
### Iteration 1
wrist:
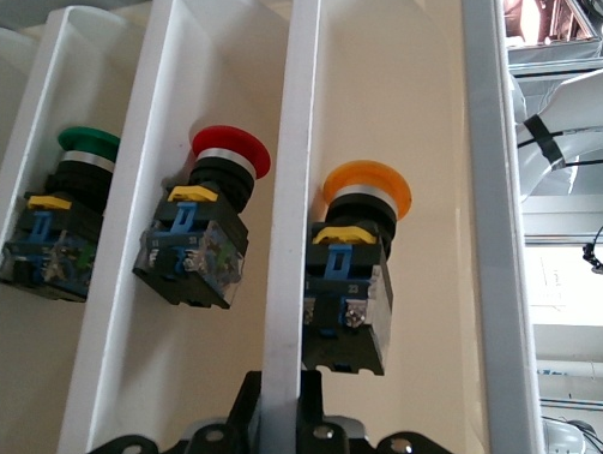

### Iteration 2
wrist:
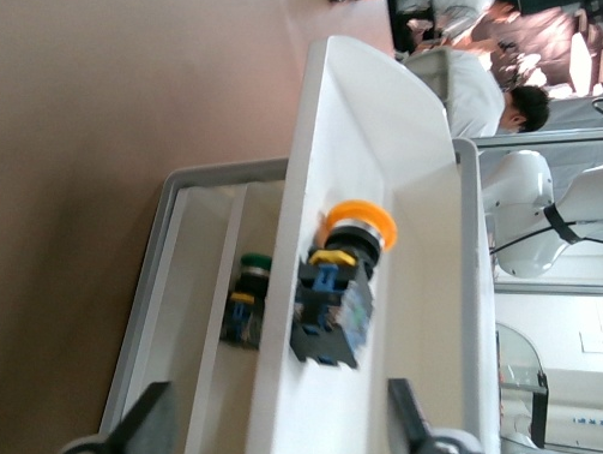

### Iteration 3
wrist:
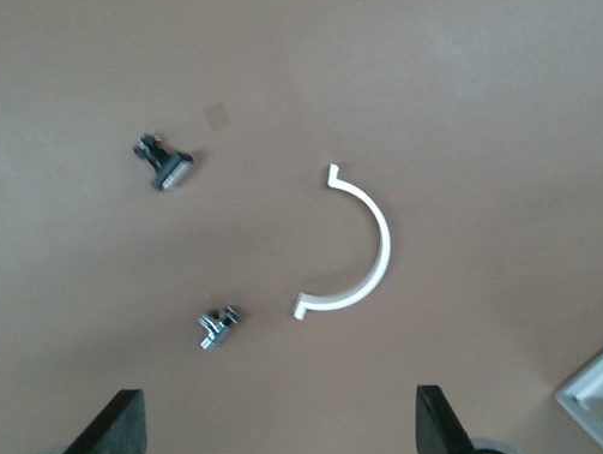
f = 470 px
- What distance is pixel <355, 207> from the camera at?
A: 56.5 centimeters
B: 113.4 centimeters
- A
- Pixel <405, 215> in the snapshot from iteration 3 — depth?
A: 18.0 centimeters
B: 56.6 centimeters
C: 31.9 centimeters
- B
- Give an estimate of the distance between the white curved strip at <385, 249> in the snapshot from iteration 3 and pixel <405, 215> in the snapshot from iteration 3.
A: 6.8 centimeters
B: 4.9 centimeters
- B
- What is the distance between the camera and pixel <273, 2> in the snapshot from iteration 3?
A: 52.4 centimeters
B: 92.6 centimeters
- A
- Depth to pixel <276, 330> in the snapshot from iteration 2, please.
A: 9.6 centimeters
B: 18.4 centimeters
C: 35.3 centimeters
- B
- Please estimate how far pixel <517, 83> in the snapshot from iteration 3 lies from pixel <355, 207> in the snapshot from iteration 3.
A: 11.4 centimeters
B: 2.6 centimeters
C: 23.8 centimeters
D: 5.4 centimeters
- C
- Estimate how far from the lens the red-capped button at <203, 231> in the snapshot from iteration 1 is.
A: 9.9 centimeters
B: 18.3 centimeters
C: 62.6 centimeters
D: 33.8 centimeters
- B
